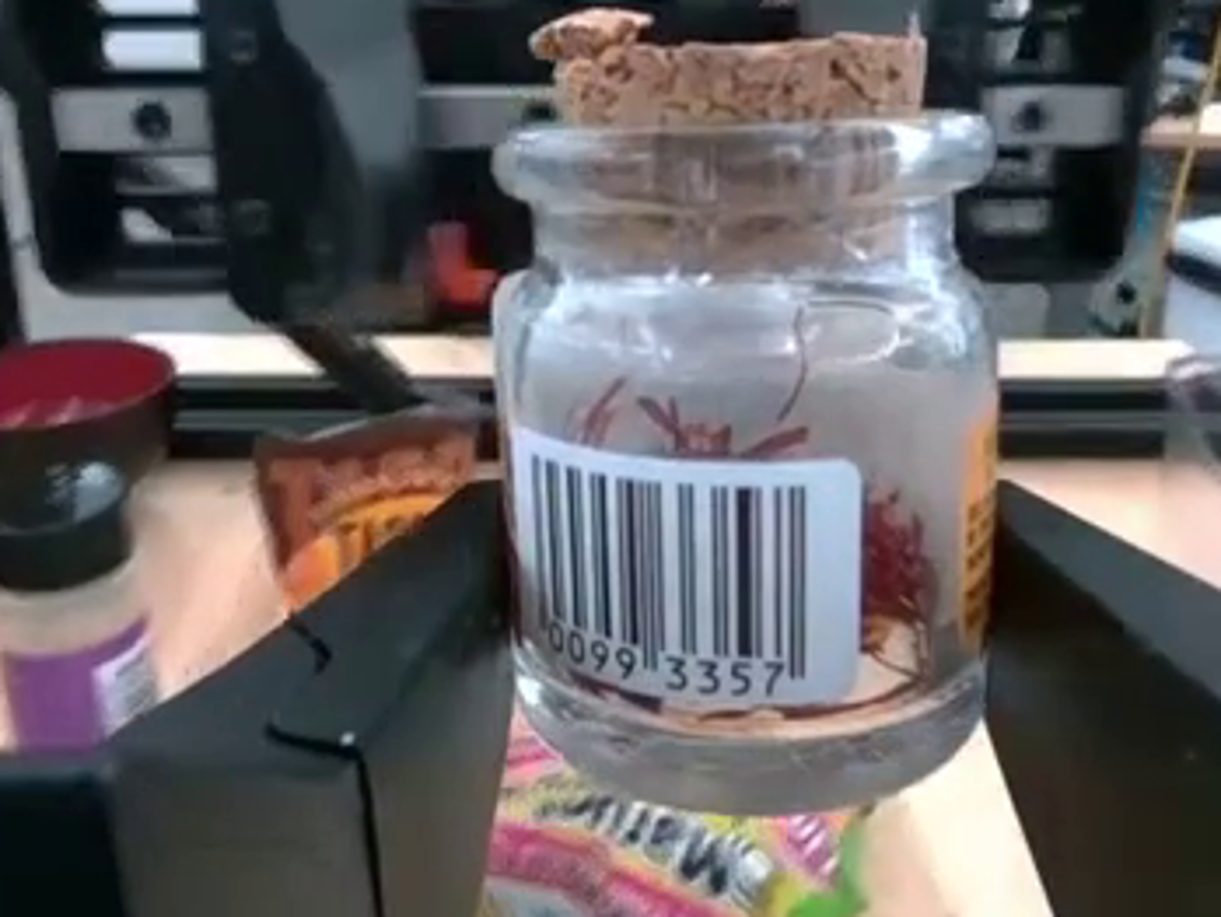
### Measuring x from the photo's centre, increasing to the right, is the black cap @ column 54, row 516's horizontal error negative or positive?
negative

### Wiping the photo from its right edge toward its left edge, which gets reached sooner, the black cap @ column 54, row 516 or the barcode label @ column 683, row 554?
the barcode label

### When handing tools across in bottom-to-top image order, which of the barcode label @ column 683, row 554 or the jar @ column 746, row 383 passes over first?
the barcode label

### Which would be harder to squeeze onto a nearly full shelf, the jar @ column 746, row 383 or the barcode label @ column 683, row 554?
the jar

